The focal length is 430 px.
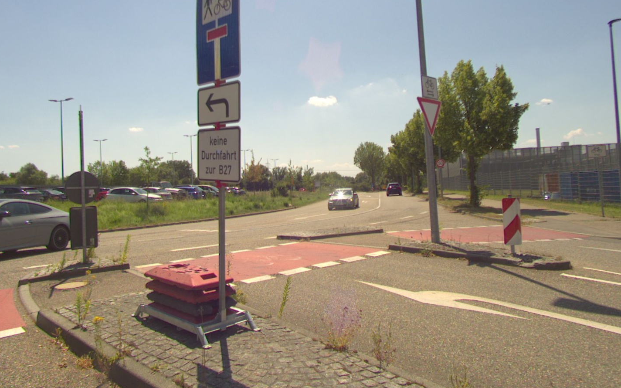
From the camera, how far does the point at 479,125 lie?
73.8 ft

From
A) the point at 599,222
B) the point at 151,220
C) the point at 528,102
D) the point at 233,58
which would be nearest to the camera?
the point at 233,58

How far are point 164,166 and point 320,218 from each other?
33.0 ft

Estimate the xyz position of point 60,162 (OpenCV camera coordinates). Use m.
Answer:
(-24.43, -2.97, 40.78)

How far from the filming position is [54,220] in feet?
37.2

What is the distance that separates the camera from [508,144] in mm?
22143

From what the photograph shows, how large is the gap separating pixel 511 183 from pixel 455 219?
21091mm

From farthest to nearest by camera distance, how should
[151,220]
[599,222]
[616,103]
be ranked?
[151,220], [616,103], [599,222]

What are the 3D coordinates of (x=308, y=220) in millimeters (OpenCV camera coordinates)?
(-109, 1228, 21059)

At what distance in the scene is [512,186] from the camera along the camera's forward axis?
35788 mm

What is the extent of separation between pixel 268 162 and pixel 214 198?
3291cm

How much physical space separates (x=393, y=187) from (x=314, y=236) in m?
45.1

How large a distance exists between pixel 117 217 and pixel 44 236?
11.4 m

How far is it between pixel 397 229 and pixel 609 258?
6303 millimetres

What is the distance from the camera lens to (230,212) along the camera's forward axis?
91.5ft

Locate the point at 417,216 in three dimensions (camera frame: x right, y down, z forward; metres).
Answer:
(4.76, 0.94, 19.99)

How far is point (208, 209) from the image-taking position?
92.0ft

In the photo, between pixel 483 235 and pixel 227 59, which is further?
pixel 483 235

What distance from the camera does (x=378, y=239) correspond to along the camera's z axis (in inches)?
406

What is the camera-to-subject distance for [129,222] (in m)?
21.8

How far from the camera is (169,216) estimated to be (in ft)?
80.5

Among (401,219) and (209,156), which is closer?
(209,156)
